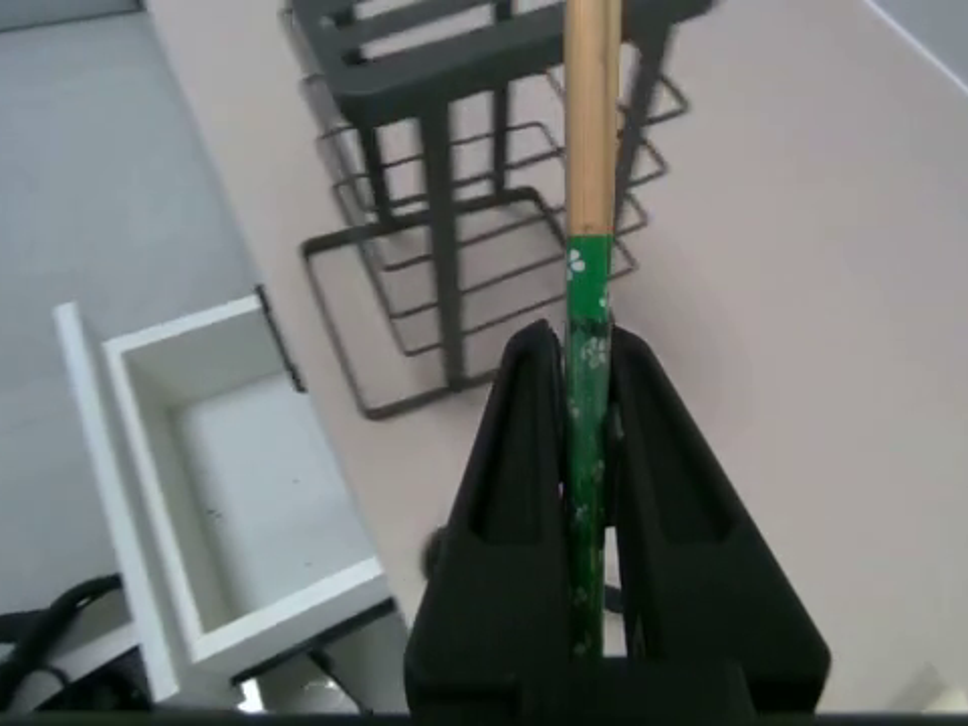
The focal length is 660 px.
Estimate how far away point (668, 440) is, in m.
0.102
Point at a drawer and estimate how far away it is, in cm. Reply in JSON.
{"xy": [249, 567], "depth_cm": 66.4}
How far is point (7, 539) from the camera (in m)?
0.981
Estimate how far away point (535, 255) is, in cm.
36.6
